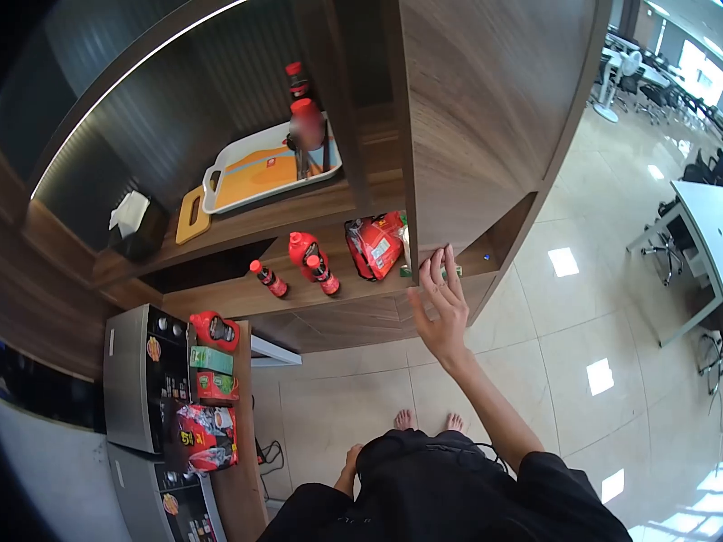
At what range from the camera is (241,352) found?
0.884m

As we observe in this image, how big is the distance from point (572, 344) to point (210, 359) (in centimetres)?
184.0

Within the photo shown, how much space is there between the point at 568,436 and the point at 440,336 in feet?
5.199

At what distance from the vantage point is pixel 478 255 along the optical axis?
88.0 centimetres

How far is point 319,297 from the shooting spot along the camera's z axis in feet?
3.124

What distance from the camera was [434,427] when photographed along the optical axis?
1.285m

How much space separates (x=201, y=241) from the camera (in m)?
0.571

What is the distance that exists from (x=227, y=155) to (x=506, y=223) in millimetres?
830

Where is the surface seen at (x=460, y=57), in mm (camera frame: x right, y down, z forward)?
(63, -145, 136)

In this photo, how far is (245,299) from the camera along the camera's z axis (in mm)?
990

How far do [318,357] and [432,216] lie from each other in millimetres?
1539

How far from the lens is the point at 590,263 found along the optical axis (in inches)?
58.17

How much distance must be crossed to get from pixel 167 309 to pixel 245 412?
2.072ft

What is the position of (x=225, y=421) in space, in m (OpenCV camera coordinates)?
(-0.456, 0.484, 0.726)

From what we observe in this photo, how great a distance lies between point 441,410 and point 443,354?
1196 millimetres

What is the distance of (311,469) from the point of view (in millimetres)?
1350

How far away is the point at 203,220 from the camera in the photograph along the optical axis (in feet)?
1.904

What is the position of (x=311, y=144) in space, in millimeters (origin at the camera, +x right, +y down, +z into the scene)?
(-121, -293, 594)
